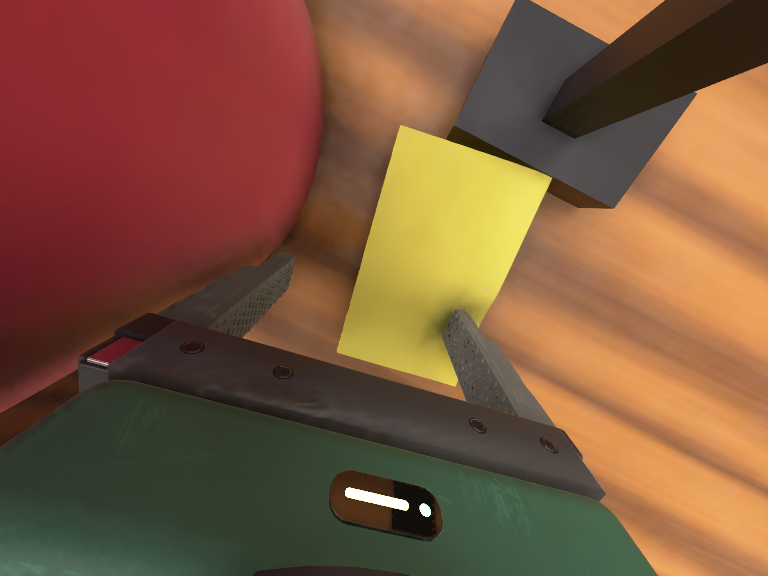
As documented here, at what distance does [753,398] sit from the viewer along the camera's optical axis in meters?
0.214

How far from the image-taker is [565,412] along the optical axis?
233 millimetres

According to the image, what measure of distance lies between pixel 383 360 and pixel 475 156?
14.2 centimetres

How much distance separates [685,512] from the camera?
0.826ft

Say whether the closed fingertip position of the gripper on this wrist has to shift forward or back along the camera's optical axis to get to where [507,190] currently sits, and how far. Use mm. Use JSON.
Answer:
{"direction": "back", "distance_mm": 28}

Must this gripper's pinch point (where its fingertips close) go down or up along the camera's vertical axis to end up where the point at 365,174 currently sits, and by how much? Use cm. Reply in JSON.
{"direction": "up", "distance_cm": 8.6}

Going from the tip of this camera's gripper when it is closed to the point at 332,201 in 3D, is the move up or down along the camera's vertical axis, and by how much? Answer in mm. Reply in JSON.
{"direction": "up", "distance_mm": 70}

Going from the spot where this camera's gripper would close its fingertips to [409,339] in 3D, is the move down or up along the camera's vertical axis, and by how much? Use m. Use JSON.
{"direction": "down", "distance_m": 0.028}

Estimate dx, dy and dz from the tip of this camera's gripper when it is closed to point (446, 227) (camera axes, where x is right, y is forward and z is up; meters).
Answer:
(0.045, -0.019, 0.044)

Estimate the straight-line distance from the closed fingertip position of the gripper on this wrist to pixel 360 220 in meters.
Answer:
0.060

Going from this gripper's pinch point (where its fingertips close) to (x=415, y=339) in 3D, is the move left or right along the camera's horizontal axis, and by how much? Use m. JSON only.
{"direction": "right", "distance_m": 0.029}

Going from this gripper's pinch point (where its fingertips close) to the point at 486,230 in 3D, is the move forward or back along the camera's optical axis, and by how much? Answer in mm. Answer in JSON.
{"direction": "back", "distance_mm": 20}

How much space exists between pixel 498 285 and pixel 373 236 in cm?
8.5

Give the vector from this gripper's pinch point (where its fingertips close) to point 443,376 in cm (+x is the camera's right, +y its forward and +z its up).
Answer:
(5.0, 1.2, -5.6)

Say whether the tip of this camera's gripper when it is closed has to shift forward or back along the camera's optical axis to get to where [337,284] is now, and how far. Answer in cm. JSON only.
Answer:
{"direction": "forward", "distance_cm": 3.2}

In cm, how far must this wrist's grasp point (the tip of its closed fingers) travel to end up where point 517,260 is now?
10.9

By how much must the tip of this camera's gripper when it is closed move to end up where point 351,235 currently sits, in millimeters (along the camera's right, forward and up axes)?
(-17, 20, 46)

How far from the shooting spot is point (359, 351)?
0.195 meters

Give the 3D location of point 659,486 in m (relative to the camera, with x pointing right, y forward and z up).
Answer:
(0.246, 0.246, -0.177)

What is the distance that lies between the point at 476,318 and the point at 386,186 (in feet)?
0.346
